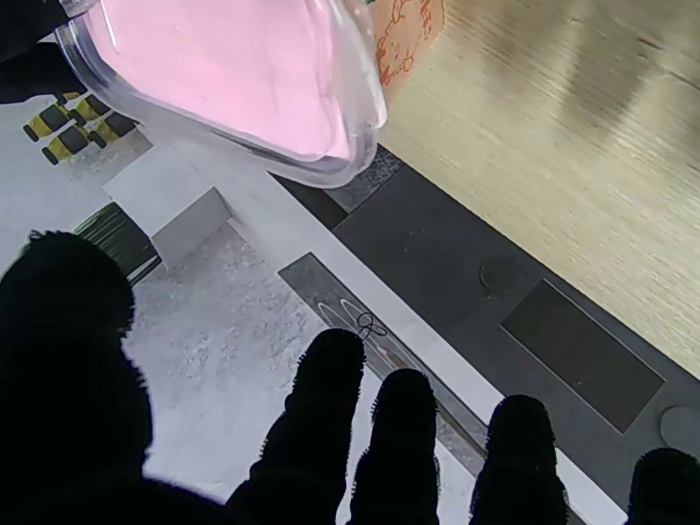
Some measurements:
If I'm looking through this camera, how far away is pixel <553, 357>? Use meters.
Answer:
I'd say 0.426 m.
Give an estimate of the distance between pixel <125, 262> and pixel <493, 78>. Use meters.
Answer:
My estimate is 0.381 m.
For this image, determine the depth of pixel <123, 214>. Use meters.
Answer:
0.496 m or so.
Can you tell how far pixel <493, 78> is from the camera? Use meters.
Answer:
0.225 m from the camera.
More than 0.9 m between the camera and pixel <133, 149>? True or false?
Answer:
false
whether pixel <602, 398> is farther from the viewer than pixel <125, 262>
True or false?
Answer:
false
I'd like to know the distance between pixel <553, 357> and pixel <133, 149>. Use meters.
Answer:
Estimated: 0.452 m.
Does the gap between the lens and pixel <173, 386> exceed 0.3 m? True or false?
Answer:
true
